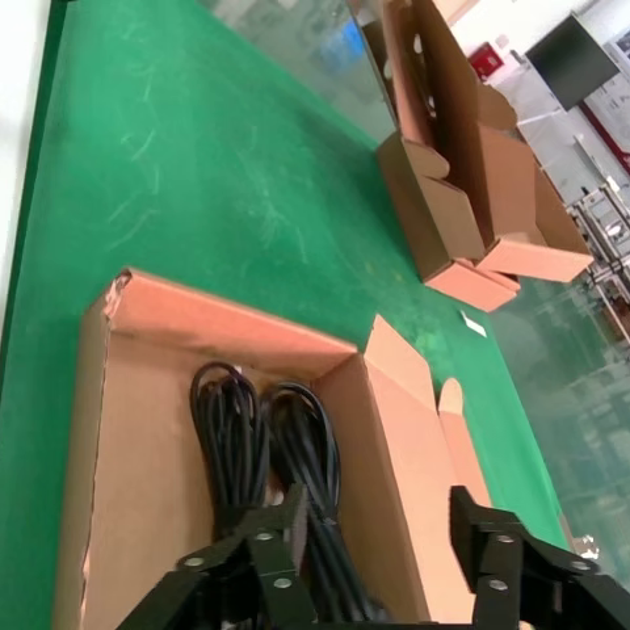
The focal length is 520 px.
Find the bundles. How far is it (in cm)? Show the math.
Position in the image: (263, 440)
Edges: (202, 452), (268, 439)
Span in pixels = √((268 - 202)² + (452 - 439)²) = 67 px
Actual span ≈ 3.8 cm
Distance from the camera = focal length · actual span / span in pixels = 520 · 3.8 / 67 = 29.5 cm
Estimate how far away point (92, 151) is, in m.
0.35
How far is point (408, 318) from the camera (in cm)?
56.8
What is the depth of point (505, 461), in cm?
57.0
